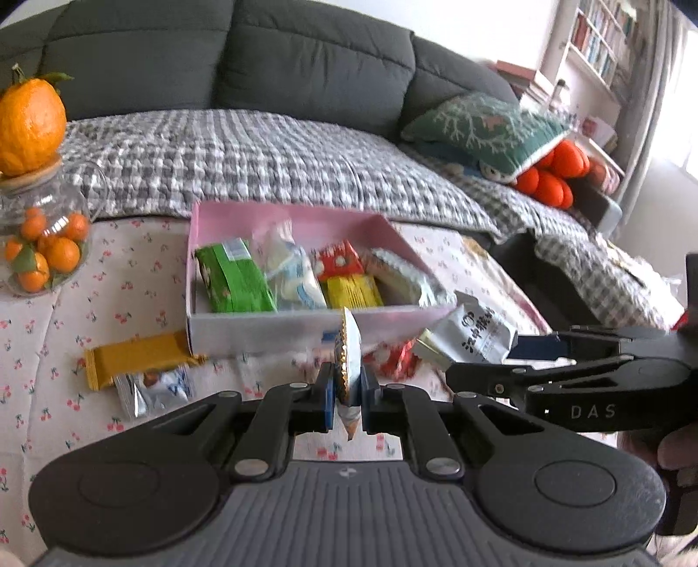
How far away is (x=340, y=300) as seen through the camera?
0.31 meters

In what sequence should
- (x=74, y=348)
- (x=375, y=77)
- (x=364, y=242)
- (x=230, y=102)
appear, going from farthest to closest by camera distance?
1. (x=375, y=77)
2. (x=230, y=102)
3. (x=364, y=242)
4. (x=74, y=348)

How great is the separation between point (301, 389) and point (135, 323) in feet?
0.75

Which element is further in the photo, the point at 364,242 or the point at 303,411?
the point at 364,242

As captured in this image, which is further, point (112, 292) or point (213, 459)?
point (112, 292)

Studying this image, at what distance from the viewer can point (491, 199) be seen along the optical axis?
0.67 m

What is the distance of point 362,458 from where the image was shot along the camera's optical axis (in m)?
0.21

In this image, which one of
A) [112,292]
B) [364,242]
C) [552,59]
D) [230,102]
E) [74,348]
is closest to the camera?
[74,348]

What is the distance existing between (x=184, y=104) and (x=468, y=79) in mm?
957

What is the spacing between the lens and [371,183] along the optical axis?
0.50 m

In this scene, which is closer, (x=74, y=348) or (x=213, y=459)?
(x=213, y=459)

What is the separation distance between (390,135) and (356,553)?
3.412ft

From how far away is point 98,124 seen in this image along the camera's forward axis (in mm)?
500

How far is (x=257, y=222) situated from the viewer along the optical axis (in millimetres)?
381

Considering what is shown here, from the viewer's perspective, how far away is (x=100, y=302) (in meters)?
0.25

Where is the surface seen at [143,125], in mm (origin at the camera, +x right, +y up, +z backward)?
(-431, 363, -519)

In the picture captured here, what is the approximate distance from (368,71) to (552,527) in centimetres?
103.4

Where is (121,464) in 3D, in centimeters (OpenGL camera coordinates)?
(-4.9, -3.7, -5.1)

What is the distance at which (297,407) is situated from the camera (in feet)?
0.30

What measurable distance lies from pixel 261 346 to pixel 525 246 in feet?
2.15

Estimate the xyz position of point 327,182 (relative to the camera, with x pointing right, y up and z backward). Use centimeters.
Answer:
(-2.7, 16.7, -45.5)

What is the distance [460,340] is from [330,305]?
14.9cm

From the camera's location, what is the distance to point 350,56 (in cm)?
75.5
